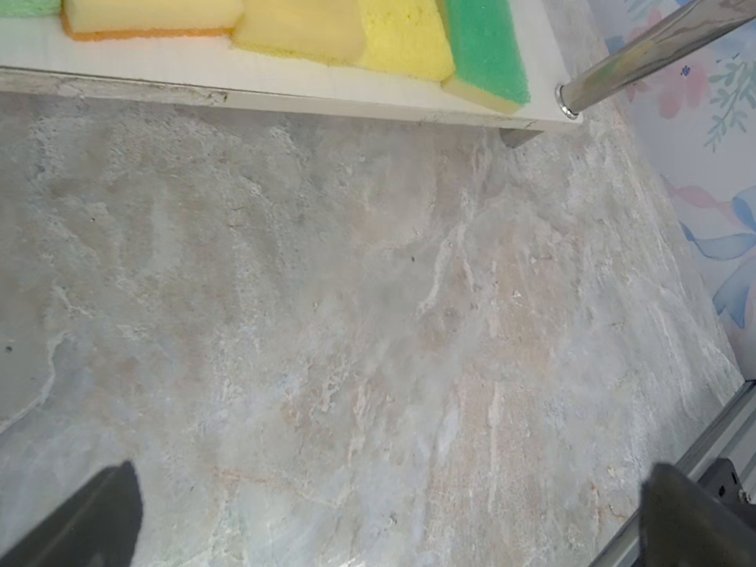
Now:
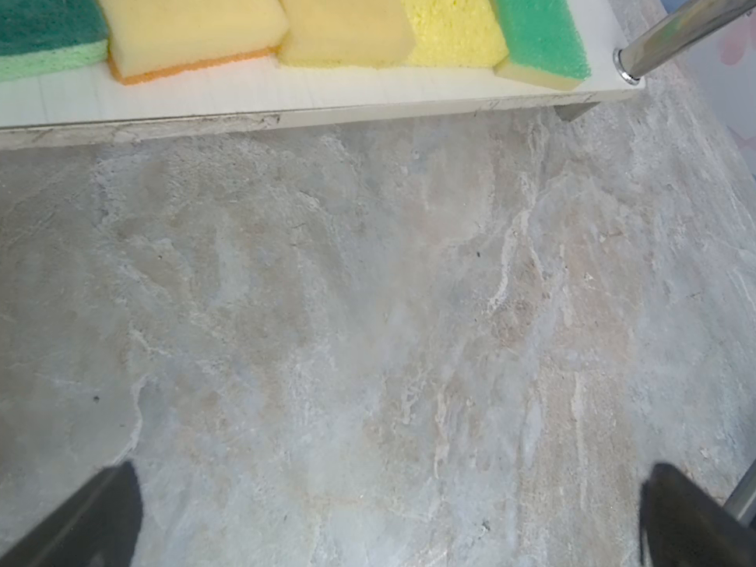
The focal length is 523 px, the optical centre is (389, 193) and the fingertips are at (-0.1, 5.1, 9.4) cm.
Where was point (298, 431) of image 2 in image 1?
[214, 406]
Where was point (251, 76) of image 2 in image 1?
[203, 52]
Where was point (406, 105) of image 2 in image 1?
[353, 103]
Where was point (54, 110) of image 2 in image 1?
[0, 53]
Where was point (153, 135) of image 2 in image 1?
[98, 93]
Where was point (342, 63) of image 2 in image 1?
[294, 54]
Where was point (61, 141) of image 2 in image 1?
[3, 85]
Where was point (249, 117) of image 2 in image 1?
[197, 91]
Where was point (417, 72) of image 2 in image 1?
[366, 75]
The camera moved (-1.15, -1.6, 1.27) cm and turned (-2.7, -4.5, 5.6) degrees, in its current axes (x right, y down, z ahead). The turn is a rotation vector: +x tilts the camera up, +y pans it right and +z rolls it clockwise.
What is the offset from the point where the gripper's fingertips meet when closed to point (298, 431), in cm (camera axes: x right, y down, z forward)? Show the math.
Same point in image 1: (214, 406)
Lens distortion: small
With the camera's turn undone = (214, 406) rotated by (2.7, 4.5, -5.6) degrees = (281, 387)
Shift in y = 387 - 431 = -44 px
Pixels from centre = 387 - 193 = 194 px
Depth = (focal length · move down - pixels from centre · move ahead) / shift = (523 · (-1.6) - 194 · 1.27) / (-44) = (-836.8 - 246.38) / (-44) = -1083.18 / (-44) = 24.6 cm
Right of the camera ≈ -4.2 cm
Down from the camera ≈ 10.4 cm
Offset = (right, down, depth) - fingertips = (-4.2, 10.4, 24.6) - (-0.1, 5.1, 9.4) = (-4.1, 5.3, 15.2) cm
Between the fingers? no
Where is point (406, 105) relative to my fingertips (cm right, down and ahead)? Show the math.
Same point in image 1: (353, 103)
Lens distortion: small
With the camera's turn undone = (353, 103) rotated by (2.7, 4.5, -5.6) degrees = (384, 80)
Shift in y = 80 - 105 = -25 px
Pixels from centre = 80 - 193 = -113 px
Depth = (focal length · move down - pixels from centre · move ahead) / shift = (523 · (-1.6) - (-113) · 1.27) / (-25) = (-836.8 - (-143.51)) / (-25) = -693.29 / (-25) = 27.7 cm
Right of the camera ≈ 0.9 cm
Down from the camera ≈ -4.3 cm
Offset = (right, down, depth) - fingertips = (0.9, -4.3, 27.7) - (-0.1, 5.1, 9.4) = (1.0, -9.4, 18.3) cm
Between the fingers? no
